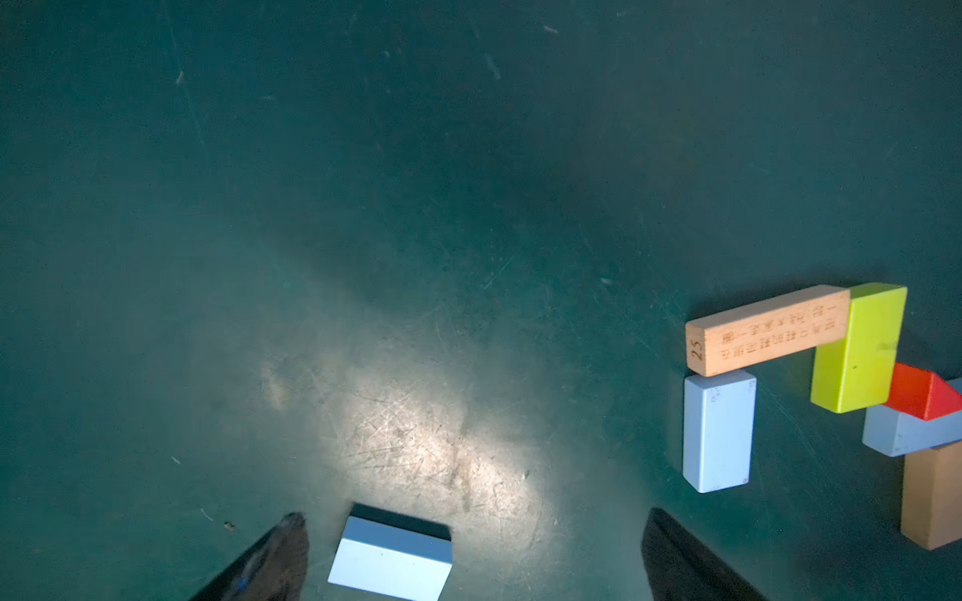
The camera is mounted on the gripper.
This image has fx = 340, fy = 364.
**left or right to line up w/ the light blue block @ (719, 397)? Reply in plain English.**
That's right.

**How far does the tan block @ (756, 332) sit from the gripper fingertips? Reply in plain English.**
About 157 mm from the tan block @ (756, 332).

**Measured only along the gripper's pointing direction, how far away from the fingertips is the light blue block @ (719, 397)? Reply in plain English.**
71 mm from the fingertips.

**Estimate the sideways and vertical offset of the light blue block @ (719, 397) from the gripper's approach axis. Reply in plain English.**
The gripper should go 122 mm right and 25 mm down.

